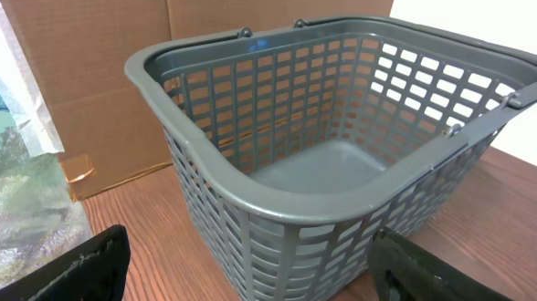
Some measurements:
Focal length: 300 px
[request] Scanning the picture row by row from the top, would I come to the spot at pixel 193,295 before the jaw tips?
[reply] no
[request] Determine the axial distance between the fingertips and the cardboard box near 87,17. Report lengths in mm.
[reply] around 343 mm
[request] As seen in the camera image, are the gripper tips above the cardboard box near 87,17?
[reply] no
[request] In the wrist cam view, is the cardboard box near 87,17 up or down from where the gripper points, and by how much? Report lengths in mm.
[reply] 43 mm up
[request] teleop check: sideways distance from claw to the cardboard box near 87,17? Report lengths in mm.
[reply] 210 mm to the left
